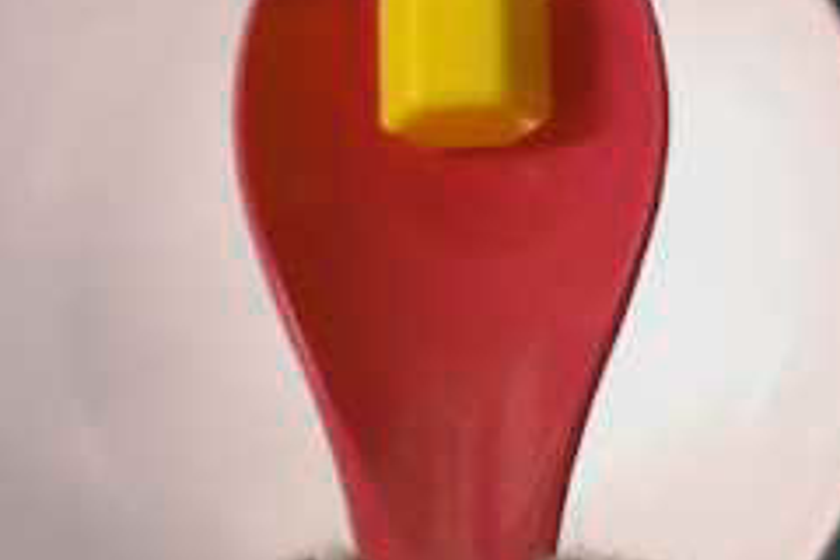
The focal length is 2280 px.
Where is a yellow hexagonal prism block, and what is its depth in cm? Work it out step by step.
Location: (460, 36)
Opposite edges: (379, 43), (551, 43)
Size in the image = 551 − 379 = 172 px
Actual size ≈ 1.2 cm
Depth = focal length × actual size ÷ size in the image = 2280 × 1.2 ÷ 172 = 15.9 cm
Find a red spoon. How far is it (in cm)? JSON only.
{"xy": [449, 274], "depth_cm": 15.5}
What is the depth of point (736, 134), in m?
0.337
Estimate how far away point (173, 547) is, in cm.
35.5
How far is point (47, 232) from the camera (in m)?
0.348
